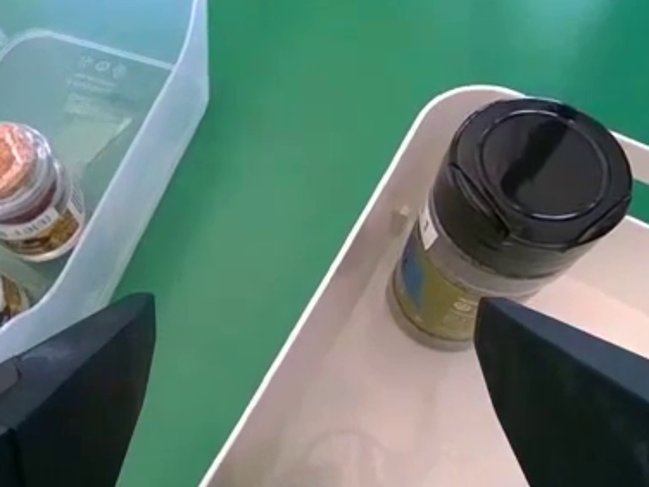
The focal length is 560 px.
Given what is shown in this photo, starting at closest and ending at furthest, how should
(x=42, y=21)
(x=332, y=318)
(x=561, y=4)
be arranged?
1. (x=332, y=318)
2. (x=42, y=21)
3. (x=561, y=4)

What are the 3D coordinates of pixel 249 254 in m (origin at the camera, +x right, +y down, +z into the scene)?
(-0.034, 0.005, 0.246)

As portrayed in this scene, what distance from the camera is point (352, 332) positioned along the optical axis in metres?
0.235

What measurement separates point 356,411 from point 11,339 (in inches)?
5.11

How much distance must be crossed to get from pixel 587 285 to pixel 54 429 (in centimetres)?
23.0

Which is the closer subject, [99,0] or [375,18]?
[99,0]

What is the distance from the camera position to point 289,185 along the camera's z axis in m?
0.261

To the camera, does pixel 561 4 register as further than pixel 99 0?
Yes

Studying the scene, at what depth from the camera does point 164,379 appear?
22.3 centimetres

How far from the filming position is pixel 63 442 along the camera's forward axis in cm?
7.1

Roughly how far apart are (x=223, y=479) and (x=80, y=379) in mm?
85

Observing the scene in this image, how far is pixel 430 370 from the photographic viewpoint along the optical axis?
0.232 meters

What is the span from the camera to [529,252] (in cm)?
14.6

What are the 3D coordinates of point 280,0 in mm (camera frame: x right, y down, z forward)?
(-25, -135, 305)

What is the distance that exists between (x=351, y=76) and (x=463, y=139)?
0.151m

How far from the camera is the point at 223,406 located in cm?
22.1

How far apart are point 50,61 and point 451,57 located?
0.211 metres

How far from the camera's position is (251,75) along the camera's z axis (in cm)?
28.4

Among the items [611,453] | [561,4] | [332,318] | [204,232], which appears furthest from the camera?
[561,4]

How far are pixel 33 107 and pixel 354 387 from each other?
20.9 cm

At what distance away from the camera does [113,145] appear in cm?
26.3

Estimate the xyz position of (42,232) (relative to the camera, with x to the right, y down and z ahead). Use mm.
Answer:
(-112, -4, 208)

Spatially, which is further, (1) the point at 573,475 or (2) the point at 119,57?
(2) the point at 119,57
